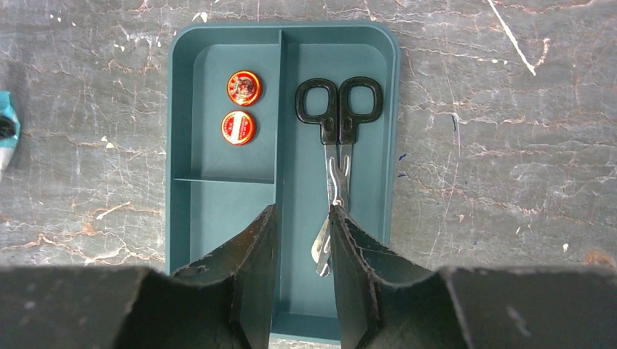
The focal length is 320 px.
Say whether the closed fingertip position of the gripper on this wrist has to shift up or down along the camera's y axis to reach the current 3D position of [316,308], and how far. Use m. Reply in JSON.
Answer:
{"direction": "down", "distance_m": 0.085}

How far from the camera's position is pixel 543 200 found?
0.713 feet

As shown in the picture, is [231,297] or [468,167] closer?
[231,297]

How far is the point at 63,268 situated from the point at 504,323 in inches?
1.81

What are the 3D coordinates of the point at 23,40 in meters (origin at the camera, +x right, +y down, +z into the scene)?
(-0.236, -0.113, 0.260)

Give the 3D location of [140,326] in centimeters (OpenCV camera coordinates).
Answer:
(-1.6, 1.5, 3.1)

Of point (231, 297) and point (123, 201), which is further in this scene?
point (123, 201)

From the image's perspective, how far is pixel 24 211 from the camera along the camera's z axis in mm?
270

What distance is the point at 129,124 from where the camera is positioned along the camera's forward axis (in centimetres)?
25.3

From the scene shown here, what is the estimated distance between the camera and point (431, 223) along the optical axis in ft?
0.75

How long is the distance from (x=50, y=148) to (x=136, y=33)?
4.83 inches

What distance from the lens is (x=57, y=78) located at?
0.26 meters

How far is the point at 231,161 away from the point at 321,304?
130 millimetres

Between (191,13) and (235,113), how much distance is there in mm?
88

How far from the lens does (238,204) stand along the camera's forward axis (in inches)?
9.63

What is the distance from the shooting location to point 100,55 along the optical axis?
252 mm

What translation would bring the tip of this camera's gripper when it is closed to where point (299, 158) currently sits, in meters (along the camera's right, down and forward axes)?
(-0.004, -0.029, 0.087)

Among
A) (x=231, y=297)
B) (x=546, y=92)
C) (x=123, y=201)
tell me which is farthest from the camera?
(x=123, y=201)

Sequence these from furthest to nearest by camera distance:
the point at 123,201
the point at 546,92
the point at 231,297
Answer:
the point at 123,201
the point at 546,92
the point at 231,297

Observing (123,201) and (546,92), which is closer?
(546,92)

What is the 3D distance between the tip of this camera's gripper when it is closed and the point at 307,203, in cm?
8.7

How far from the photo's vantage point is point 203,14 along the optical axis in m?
0.24

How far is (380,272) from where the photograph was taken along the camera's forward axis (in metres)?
0.07

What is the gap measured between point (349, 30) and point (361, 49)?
0.03 metres

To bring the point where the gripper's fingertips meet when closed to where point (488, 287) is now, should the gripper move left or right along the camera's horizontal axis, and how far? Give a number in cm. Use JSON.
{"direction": "right", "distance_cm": 2.0}

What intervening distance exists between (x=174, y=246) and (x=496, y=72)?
25.9 centimetres

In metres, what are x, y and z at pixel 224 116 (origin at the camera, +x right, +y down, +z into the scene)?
(-0.062, -0.044, 0.236)
